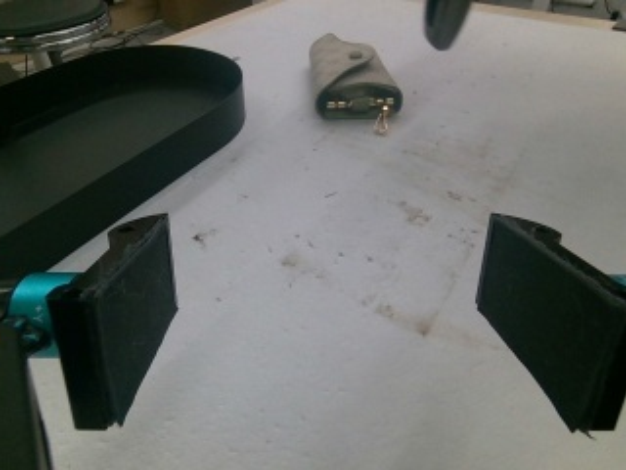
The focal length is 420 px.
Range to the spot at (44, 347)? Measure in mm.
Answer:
It's roughly 72 mm from the lens.
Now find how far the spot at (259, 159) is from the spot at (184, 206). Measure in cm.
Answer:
roughly 6.3 cm
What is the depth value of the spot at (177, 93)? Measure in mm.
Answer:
Maybe 341 mm.
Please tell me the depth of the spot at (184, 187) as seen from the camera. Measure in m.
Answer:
That's 0.250 m.
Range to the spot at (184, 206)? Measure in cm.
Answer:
About 23.5 cm from the camera.
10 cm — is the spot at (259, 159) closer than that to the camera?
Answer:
nope
